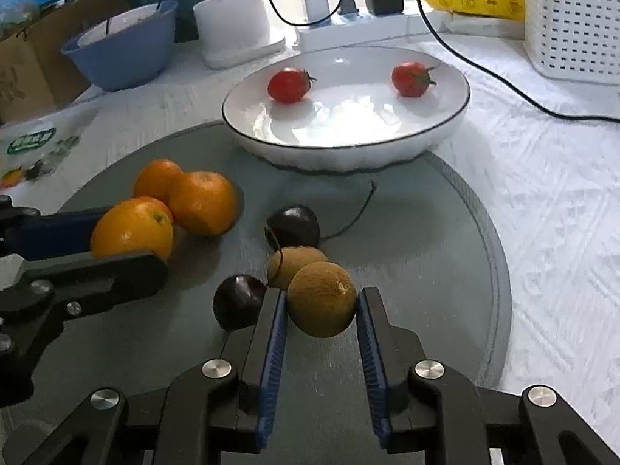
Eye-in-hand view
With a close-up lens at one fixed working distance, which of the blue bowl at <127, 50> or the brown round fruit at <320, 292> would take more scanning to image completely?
the blue bowl
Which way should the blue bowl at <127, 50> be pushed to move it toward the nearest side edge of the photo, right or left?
left
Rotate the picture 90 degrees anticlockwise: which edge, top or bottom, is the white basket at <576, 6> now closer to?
top
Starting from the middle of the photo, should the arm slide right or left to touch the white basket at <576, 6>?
right
